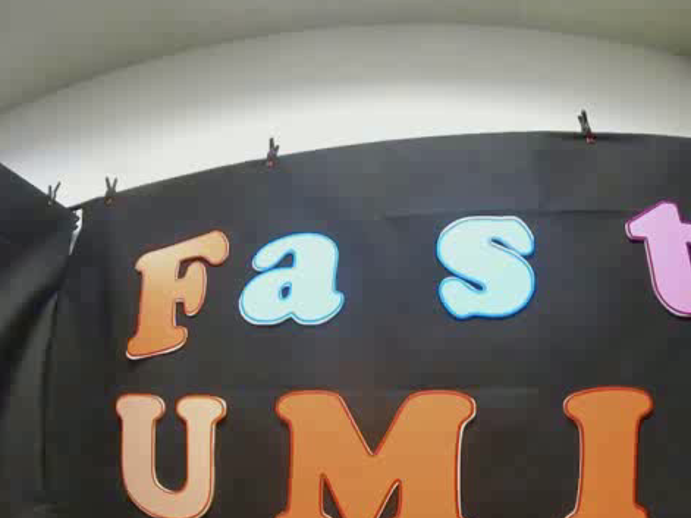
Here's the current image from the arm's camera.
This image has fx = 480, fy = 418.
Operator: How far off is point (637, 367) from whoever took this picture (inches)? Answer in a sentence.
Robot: Point (637, 367) sits 29.6 in from the camera.
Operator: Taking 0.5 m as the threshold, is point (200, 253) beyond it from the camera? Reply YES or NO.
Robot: YES
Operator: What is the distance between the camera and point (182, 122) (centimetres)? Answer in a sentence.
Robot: From the lens, point (182, 122) is about 183.0 cm away.
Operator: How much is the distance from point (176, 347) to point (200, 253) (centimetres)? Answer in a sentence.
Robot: The distance from point (176, 347) to point (200, 253) is 28.4 cm.
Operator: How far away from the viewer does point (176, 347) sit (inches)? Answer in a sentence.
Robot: The estimated depth of point (176, 347) from the camera is 41.9 in.
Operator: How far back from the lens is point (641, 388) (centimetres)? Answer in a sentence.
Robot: From where the picture was taken, point (641, 388) is about 72.6 cm away.
